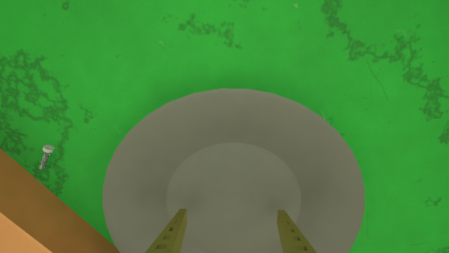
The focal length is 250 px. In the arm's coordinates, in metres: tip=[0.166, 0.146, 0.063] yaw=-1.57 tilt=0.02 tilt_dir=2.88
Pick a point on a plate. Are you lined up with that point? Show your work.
Plate: pixel (233, 190)
Where the gripper would land: (232, 210)
Error right in the picture ≈ 0.001 m
Error up in the picture ≈ 0.015 m
Picture right, in the arm's axes = (cos(yaw), sin(yaw)) = (cos(-1.57), sin(-1.57)) = (0.001, -1.000)
Picture up, in the arm's axes = (-sin(yaw), cos(yaw)) = (1.000, 0.001)
Move = error right × picture right + error up × picture up = 0.001 × (0.001, -1.000) + 0.015 × (1.000, 0.001) = (0.015, -0.001) m
Goal = tip + move = (0.166, 0.146) + (0.015, -0.001) = (0.181, 0.145) m
Length of the move = √(0.015² + (-0.001)²) = 0.015 m
Lined up (within 0.02 m)? 0.015 < 0.02, so yes
